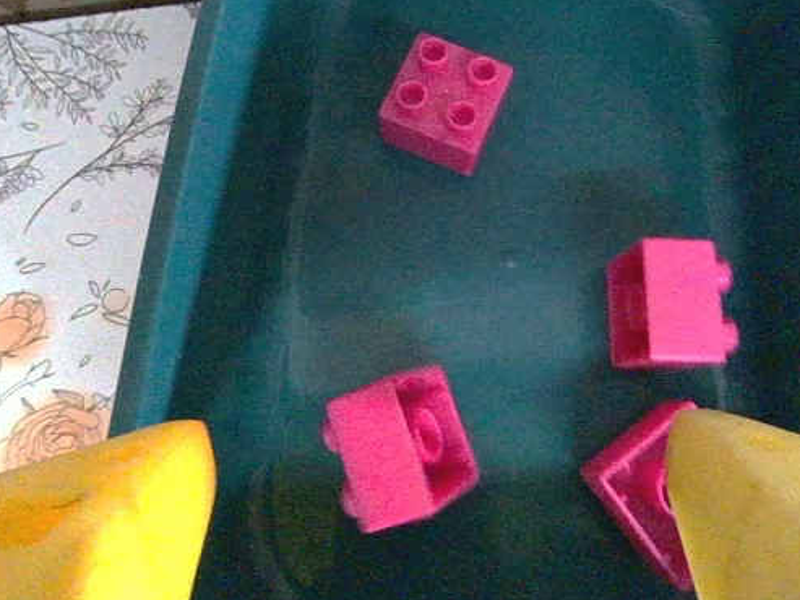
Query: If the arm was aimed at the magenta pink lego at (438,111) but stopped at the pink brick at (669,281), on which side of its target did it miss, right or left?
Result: Right.
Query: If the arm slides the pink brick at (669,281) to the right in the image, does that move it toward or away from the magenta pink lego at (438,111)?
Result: Away from.
